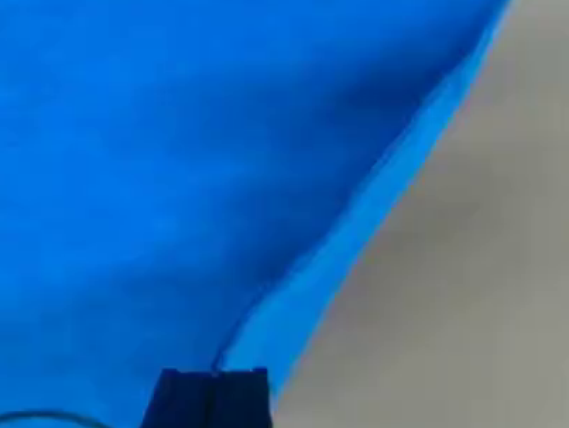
deeper object, the surface at (160, 352) vs the surface at (422, 43) = The surface at (160, 352)
deeper object, the surface at (277, 414) vs the surface at (531, 10) = The surface at (277, 414)
the surface at (473, 177) z-depth = 25 centimeters
the surface at (37, 334) distance from viewpoint = 28 centimeters
estimated depth of the surface at (521, 209) = 26 centimeters
spatial distance the surface at (473, 177) to the surface at (277, 414) = 16 centimeters
